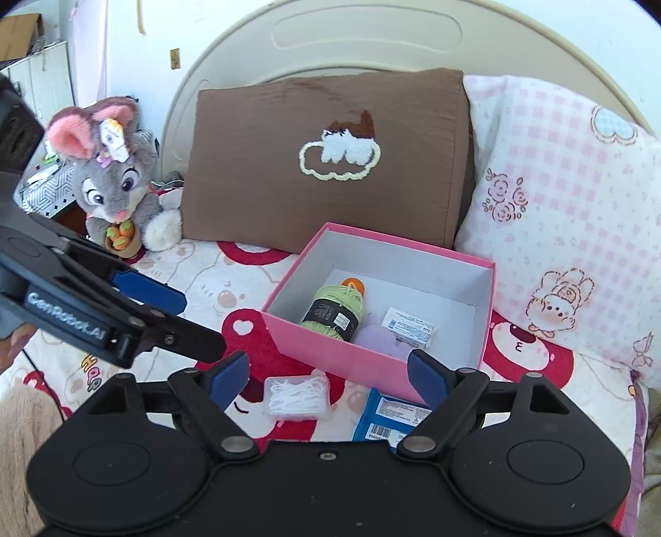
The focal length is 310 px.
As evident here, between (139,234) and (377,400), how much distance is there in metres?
0.629

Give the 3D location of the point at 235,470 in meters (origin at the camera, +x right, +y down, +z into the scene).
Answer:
(-0.018, 0.035, 0.049)

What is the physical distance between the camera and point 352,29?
42.2cm

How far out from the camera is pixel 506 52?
1.012 feet

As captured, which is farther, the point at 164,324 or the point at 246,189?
the point at 246,189

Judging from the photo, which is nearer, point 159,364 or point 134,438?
point 134,438

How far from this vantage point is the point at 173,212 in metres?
0.657

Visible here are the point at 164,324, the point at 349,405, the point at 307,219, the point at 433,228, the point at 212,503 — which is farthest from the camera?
the point at 307,219

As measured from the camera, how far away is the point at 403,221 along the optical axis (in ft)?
1.541

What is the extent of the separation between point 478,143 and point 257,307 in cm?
46.8

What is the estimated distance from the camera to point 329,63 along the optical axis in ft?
1.614

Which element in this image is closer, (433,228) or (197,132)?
(433,228)

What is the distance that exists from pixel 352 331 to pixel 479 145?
1.143 ft

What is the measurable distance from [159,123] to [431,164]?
124.8 cm

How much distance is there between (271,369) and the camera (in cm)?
45.9

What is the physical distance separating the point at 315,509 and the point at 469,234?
1.602 ft

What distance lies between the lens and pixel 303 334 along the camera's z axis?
15.23 inches

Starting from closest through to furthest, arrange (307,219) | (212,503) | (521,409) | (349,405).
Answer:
(212,503) < (521,409) < (349,405) < (307,219)

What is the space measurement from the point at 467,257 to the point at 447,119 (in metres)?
0.209

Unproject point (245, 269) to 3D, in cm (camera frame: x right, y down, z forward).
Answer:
(-16.9, -3.4, 61.8)

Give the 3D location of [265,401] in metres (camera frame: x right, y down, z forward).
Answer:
(-0.086, 0.158, 0.397)

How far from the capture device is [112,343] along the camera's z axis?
9.0cm

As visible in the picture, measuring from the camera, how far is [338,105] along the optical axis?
460mm
